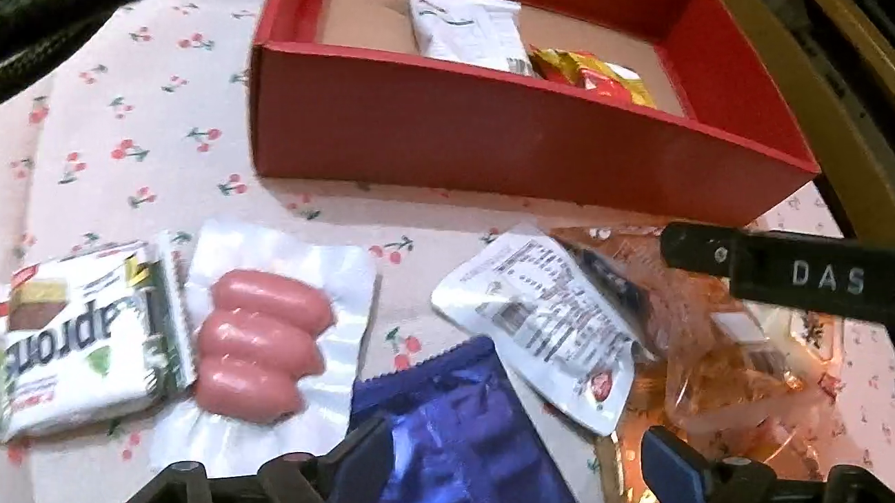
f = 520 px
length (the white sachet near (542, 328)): 86 mm
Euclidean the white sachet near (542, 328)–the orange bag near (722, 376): 82 mm
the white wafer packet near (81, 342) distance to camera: 122 mm
